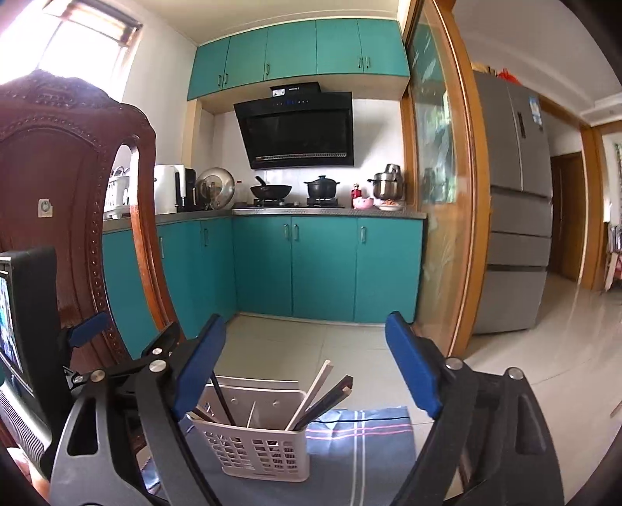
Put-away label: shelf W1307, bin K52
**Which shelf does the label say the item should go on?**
The label says it should go on shelf W1307.

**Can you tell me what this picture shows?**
A gripper with blue-tipped jaws is open over a table in a home, with a kitchen and a tall fridge in the background.

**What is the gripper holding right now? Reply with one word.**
Nothing

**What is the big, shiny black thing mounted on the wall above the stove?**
It is a range hood.

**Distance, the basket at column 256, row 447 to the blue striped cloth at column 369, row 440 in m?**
Approximately 0.20 m

